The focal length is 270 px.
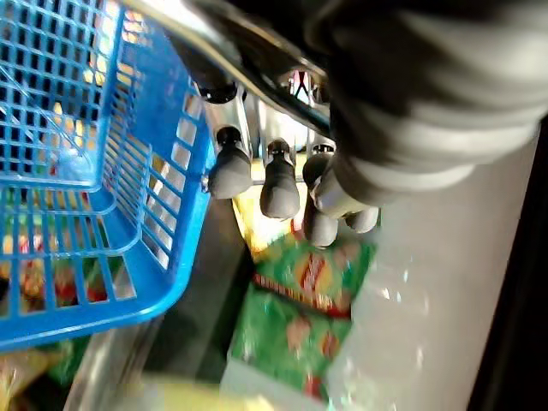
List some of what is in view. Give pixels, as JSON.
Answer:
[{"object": "pale panel", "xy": [428, 326]}, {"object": "blue basket", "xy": [146, 206]}, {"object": "dark shelf", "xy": [197, 333]}]

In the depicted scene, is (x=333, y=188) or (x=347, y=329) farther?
(x=347, y=329)

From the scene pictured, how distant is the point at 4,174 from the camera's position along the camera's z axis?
27.0 centimetres

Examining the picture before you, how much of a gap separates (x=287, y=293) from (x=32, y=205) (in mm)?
373

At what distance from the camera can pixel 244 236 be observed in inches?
16.89

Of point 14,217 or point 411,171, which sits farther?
point 14,217

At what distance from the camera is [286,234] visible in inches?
16.74

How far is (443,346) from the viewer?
47.2 cm

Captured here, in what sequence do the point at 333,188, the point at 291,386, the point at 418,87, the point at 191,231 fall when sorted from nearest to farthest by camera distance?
the point at 418,87
the point at 333,188
the point at 191,231
the point at 291,386

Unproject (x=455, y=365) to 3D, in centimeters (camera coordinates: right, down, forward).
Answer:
(30.4, 25.1, 46.7)

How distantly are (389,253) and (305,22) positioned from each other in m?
0.50

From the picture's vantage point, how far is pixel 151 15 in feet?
0.21

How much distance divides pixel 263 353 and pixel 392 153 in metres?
0.48

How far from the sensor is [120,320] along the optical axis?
0.19m

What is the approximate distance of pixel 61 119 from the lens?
28.7 cm

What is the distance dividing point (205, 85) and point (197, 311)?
337mm

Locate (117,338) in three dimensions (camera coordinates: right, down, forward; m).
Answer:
(-0.174, 0.126, 0.288)

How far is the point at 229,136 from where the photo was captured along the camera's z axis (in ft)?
0.39
